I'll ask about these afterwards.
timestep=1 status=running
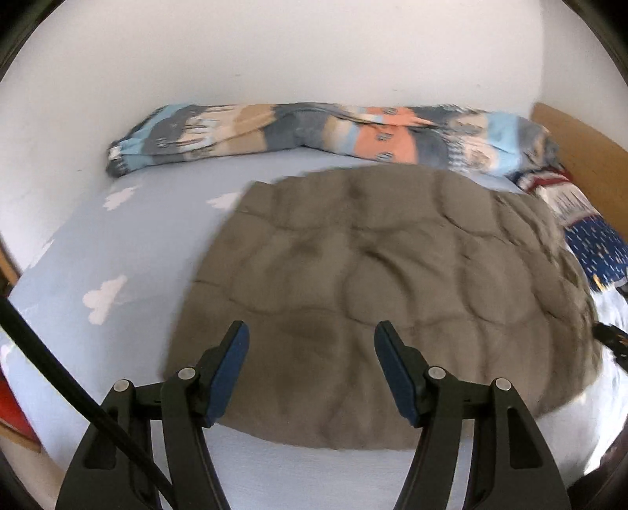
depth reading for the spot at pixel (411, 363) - 0.077 metres.
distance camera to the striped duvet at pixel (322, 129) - 0.604 metres.
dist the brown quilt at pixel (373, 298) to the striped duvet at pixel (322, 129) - 0.589 metres.
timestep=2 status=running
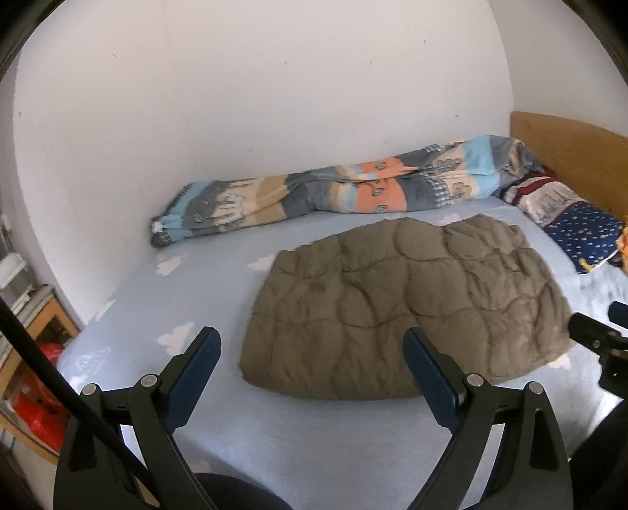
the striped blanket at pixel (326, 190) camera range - 0.820 metres.
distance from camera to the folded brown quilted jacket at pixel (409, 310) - 0.282 metres.
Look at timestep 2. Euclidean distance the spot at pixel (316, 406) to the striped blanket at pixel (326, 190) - 0.698 metres.
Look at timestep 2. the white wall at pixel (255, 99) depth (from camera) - 1.042 metres.
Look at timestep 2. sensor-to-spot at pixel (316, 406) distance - 0.281 metres.
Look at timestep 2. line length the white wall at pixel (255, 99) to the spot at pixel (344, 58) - 0.508 metres.
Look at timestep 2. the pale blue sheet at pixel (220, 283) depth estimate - 0.591 metres.
